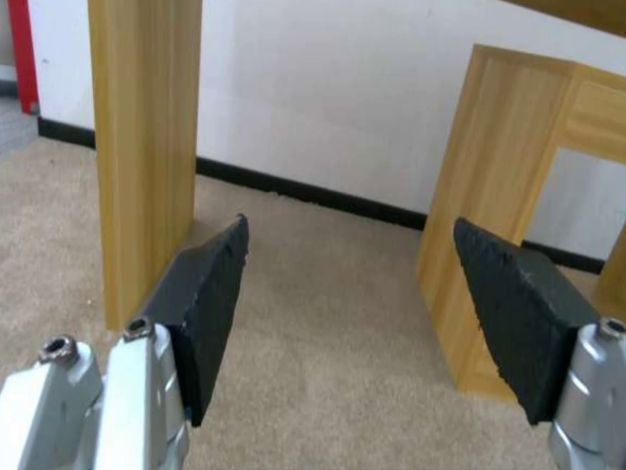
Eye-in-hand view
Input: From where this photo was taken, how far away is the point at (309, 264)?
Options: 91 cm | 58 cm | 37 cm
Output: 91 cm
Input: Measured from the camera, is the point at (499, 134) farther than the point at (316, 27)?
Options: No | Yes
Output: No
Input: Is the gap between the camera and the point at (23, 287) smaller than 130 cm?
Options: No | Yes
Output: Yes
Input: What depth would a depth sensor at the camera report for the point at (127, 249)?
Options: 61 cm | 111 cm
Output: 61 cm
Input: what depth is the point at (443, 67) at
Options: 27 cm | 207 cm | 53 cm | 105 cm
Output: 105 cm
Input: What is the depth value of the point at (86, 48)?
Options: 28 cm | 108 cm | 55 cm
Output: 108 cm
